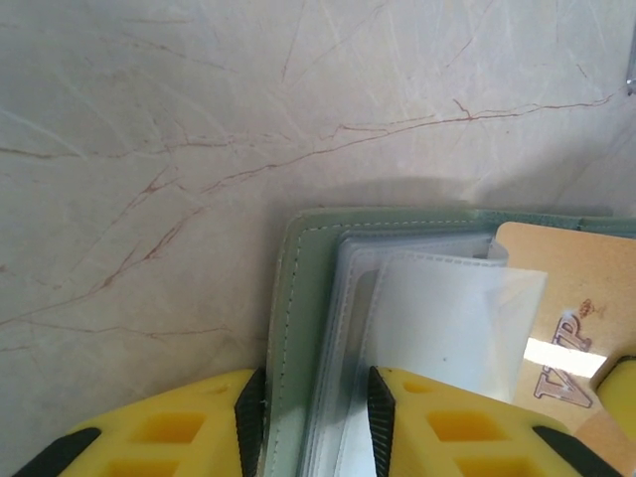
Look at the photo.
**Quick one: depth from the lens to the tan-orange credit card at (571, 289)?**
101 mm

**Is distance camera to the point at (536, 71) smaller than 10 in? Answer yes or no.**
yes

